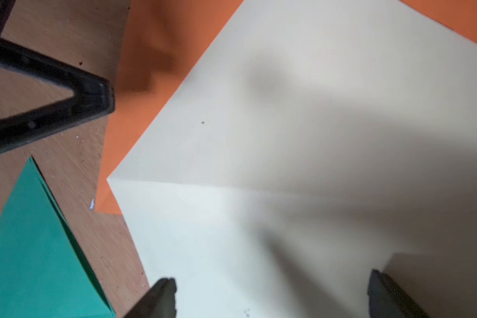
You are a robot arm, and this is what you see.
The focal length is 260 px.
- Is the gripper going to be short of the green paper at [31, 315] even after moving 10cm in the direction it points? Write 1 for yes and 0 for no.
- 0
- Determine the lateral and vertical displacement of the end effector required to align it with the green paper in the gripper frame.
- Left: 18.0cm, down: 11.0cm.
